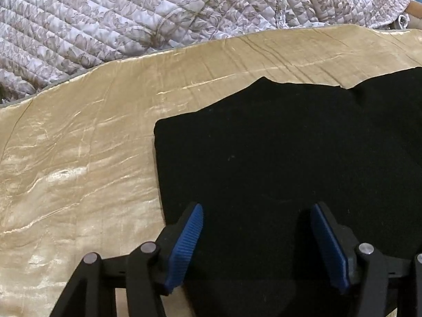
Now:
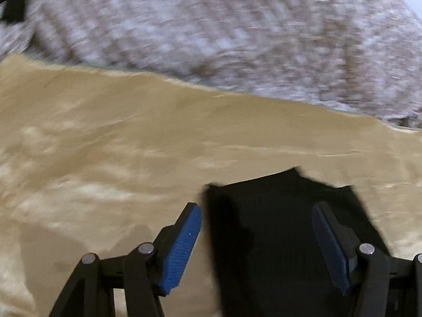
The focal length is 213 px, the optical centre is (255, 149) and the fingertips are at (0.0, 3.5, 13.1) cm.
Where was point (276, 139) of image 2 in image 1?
[240, 65]
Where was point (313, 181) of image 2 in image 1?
[291, 84]
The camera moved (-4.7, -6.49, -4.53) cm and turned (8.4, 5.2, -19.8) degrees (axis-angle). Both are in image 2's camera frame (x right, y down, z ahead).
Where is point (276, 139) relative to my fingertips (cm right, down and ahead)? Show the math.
In image 1: (240, 65)
Lens distortion: too large to triangulate
Depth by eye ≈ 34.0 cm
Right of the camera ≈ 3.3 cm
Down from the camera ≈ -1.4 cm
From the fingertips = (right, down, depth) - fingertips = (3.3, -1.4, 34.0) - (0.0, 3.5, 13.1) = (3.3, -4.9, 20.9) cm
Between the fingers? no
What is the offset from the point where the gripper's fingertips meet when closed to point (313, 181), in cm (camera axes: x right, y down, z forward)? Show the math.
In image 1: (291, 84)
Lens distortion: small
Corrected for the turn = (291, 84) rotated by (-8.4, -5.2, 19.8) degrees = (285, 129)
Disparity in y = 129 - 181 = -52 px
Pixels from centre = 129 - 149 = -20 px
Depth = (focal length * move down - pixels from centre * move ahead) / disparity = (213 * (-6.49) - (-20) * (-4.53)) / (-52) = (-1382.37 - 90.6) / (-52) = -1472.97 / (-52) = 28.3 cm
Right of the camera ≈ 8.0 cm
Down from the camera ≈ 4.5 cm
From the fingertips = (right, down, depth) - fingertips = (8.0, 4.5, 28.3) - (0.0, 3.5, 13.1) = (8.0, 1.0, 15.2) cm
Between the fingers? no
